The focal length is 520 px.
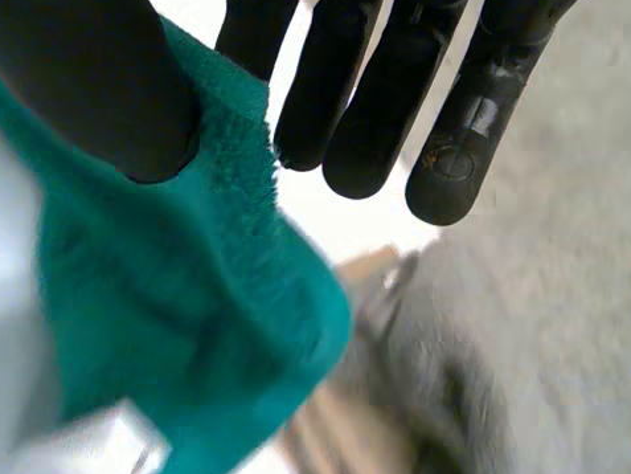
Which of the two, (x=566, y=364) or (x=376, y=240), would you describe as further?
(x=566, y=364)

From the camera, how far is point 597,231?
0.614m

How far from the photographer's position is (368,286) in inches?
14.51

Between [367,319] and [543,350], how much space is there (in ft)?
1.534

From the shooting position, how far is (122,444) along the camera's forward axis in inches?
9.64

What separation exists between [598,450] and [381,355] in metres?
0.547

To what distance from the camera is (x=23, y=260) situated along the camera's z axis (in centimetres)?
24.4

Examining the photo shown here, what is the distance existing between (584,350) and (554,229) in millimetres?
152

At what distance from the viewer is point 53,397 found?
0.754ft

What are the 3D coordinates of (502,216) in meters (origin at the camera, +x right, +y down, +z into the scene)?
(0.229, -0.026, 0.659)

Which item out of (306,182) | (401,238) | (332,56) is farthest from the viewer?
(401,238)

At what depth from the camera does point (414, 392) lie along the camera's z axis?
0.868ft

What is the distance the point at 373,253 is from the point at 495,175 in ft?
0.986

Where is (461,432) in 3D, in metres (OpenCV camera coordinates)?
(0.069, 0.093, 0.259)

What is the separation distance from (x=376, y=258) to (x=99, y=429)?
241 mm

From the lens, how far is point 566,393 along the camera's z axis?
2.226 feet

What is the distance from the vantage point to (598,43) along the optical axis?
56.4 cm

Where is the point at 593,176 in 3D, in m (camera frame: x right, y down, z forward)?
(0.311, -0.068, 0.601)

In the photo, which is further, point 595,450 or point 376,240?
point 595,450

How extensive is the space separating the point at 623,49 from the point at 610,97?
0.049 m

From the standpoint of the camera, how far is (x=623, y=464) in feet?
2.197

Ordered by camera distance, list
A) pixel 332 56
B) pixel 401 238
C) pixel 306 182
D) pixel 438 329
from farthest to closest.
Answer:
1. pixel 401 238
2. pixel 306 182
3. pixel 438 329
4. pixel 332 56

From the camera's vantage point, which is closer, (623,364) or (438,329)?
(438,329)
